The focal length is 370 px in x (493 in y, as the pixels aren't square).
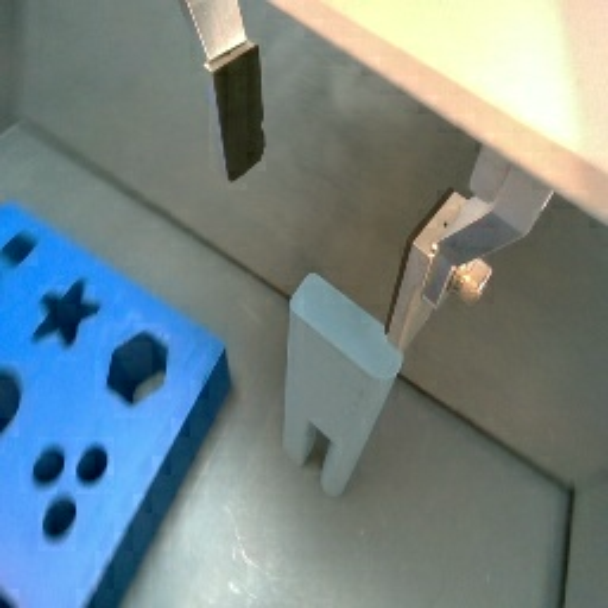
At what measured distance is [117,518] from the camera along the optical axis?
8.53 inches

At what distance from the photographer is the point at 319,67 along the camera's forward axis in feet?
1.017

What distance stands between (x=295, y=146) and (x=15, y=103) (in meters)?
0.361

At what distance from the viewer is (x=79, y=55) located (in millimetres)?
397

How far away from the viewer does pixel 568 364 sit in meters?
0.270

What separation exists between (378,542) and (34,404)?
24.7cm

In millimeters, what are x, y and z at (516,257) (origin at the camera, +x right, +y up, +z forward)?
(164, 26, 274)

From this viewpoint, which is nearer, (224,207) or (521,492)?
(521,492)

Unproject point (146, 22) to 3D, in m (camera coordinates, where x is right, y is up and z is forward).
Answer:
(-0.149, 0.209, 0.364)

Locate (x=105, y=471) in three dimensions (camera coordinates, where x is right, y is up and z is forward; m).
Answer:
(-0.119, -0.078, 0.228)

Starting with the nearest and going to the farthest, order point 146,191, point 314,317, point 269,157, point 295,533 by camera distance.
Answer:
point 314,317 → point 295,533 → point 269,157 → point 146,191

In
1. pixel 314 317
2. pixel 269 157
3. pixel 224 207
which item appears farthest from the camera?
pixel 224 207

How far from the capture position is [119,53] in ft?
1.243

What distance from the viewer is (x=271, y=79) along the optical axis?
1.069 ft

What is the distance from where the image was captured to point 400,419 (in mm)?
306

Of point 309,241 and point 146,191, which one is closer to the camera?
point 309,241

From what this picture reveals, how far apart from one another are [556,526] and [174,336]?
0.997 ft

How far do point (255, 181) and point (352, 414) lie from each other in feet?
0.699

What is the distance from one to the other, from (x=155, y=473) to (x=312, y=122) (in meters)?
0.238

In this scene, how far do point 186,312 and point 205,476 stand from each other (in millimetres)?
115

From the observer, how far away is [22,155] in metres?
0.420

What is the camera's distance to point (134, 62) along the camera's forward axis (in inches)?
14.73

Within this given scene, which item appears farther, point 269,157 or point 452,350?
point 269,157
